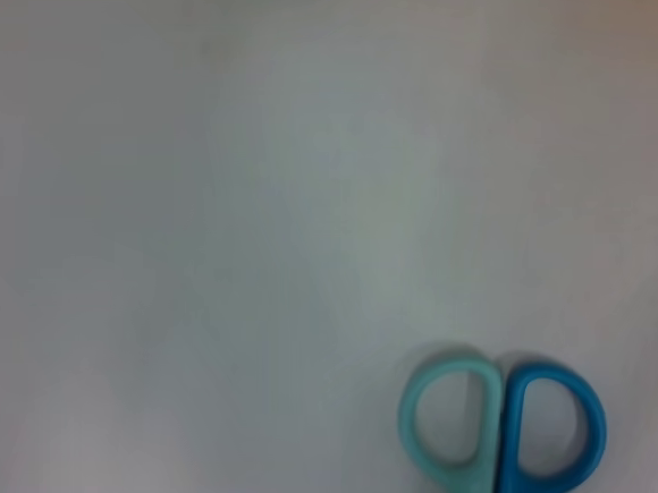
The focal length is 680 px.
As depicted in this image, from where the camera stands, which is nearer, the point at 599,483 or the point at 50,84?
the point at 599,483

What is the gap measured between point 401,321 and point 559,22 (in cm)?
8.9

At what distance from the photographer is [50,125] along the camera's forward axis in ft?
0.664

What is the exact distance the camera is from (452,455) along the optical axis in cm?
18.3

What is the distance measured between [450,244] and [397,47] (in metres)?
0.056

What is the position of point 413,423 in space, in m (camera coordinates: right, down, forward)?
(0.023, 0.048, 0.184)

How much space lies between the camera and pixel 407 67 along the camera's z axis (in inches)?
7.38

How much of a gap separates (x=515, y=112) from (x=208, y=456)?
0.126 metres

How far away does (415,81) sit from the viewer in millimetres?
187

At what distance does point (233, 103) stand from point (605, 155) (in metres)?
0.101

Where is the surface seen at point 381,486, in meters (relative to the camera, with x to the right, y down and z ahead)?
(0.014, 0.065, 0.186)

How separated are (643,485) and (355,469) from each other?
74mm

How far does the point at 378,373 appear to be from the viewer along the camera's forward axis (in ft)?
0.612

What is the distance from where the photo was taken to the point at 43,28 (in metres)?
0.203

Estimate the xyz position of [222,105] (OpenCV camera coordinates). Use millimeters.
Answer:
(-30, -40, 195)

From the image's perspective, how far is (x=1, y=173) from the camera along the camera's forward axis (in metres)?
0.204

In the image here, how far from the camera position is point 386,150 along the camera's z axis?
18.8 centimetres

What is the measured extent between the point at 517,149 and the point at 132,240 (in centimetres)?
11.0

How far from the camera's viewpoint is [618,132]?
0.589 ft
